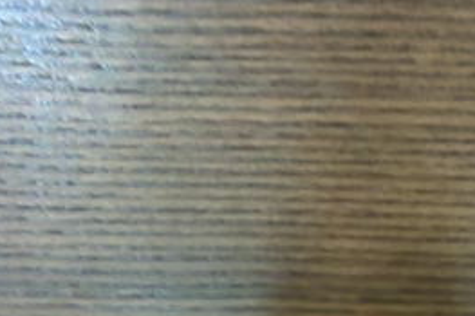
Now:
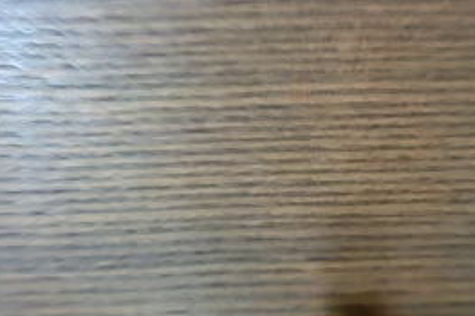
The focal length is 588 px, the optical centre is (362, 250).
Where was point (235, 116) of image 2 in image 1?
[289, 133]
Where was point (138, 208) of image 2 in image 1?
[169, 233]
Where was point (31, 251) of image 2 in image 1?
[45, 274]
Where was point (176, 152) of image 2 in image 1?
[216, 171]
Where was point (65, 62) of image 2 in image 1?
[94, 62]
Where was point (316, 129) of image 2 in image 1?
[383, 153]
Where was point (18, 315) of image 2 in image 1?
out of view
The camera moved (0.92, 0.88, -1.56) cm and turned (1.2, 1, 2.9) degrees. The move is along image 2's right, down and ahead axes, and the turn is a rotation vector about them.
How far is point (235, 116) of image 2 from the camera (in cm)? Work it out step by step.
In image 1: (289, 133)
Lens distortion: small
Without the rotation = (289, 133) rotated by (-1.2, -1, -2.9) degrees = (273, 150)
Parallax in x = 273 - 235 = 38 px
Pixels from centre = 273 - 362 = -89 px
Depth = (focal length · move right - pixels from centre · move ahead) / parallax = (588 · 0.92 - (-89) · (-1.56)) / 38 = (540.96 - 138.84) / 38 = 402.12 / 38 = 10.6 cm
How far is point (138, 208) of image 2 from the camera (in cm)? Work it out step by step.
In image 1: (169, 233)
Lens distortion: small
Without the rotation = (169, 233) rotated by (-1.2, -1, -2.9) degrees = (157, 255)
Parallax in y = 255 - 208 = 47 px
Pixels from centre = 255 - 250 = 5 px
Depth = (focal length · move down - pixels from centre · move ahead) / parallax = (588 · 0.88 - 5 · (-1.56)) / 47 = (517.44 - (-7.8)) / 47 = 525.24 / 47 = 11.2 cm
